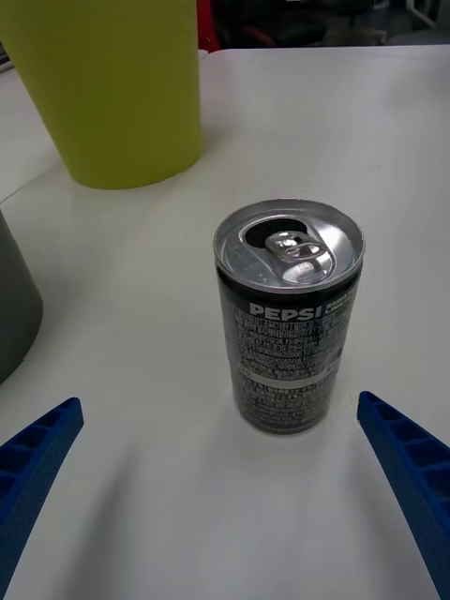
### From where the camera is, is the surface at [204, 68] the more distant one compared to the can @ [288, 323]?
yes

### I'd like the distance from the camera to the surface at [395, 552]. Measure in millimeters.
around 148 millimeters

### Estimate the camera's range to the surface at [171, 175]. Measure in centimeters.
around 38.7 centimeters

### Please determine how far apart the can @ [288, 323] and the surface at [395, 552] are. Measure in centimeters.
around 10.9 centimeters

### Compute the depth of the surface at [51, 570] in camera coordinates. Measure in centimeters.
around 15.5 centimeters

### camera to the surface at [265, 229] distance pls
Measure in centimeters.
around 13.7 centimeters

